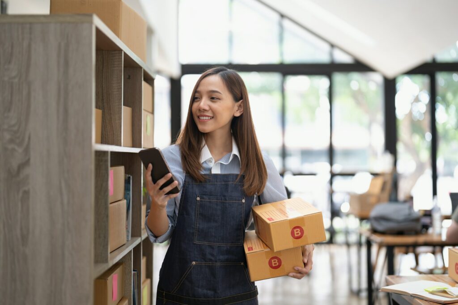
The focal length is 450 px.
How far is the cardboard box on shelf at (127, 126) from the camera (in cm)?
186.4
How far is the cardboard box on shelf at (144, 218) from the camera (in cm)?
218.4
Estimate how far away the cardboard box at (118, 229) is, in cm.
165.3
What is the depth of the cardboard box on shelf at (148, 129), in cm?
217.0
